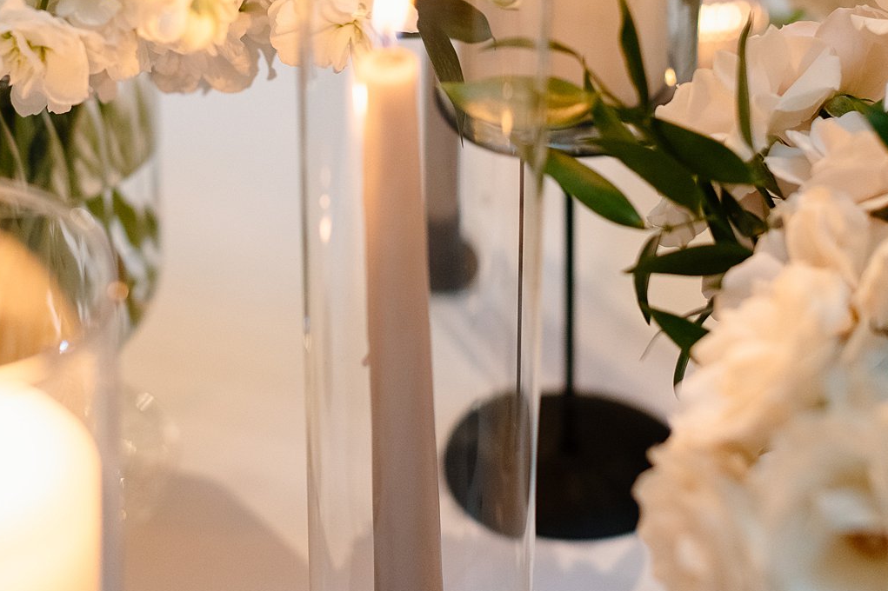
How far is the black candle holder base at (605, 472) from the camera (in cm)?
79.0
